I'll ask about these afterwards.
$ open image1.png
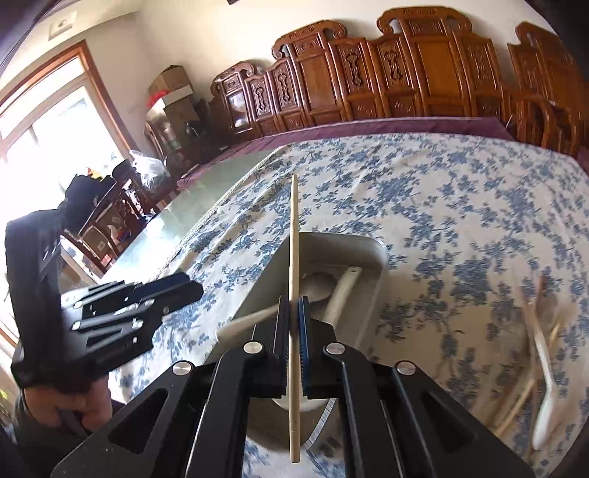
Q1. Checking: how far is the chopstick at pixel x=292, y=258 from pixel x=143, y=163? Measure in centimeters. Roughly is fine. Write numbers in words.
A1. Two hundred ten centimetres

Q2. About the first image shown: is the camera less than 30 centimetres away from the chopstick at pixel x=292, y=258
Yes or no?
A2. Yes

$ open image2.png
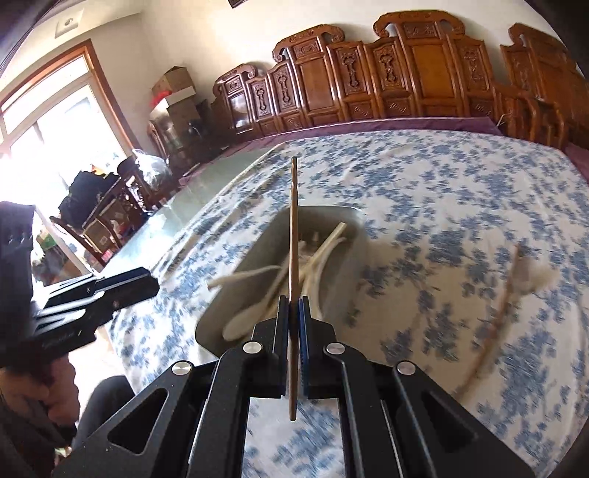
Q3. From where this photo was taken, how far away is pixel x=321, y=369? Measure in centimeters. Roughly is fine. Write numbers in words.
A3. Seven centimetres

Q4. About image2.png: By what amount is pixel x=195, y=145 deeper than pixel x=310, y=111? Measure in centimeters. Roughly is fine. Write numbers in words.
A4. Forty-two centimetres

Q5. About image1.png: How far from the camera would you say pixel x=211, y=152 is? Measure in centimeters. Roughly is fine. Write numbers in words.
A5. One hundred sixty-eight centimetres

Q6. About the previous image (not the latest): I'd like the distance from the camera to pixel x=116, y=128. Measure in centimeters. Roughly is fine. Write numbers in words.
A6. One hundred forty-two centimetres

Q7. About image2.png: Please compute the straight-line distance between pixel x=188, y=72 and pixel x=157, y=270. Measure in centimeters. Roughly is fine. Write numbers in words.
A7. Two hundred eighteen centimetres

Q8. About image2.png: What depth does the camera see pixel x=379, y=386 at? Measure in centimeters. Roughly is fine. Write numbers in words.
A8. Six centimetres

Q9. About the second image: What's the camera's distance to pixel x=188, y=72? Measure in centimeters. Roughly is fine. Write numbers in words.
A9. One hundred fifty-two centimetres

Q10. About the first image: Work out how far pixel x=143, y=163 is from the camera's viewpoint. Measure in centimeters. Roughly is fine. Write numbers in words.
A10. One hundred fifty-nine centimetres

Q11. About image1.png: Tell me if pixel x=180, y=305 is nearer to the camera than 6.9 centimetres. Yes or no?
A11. No

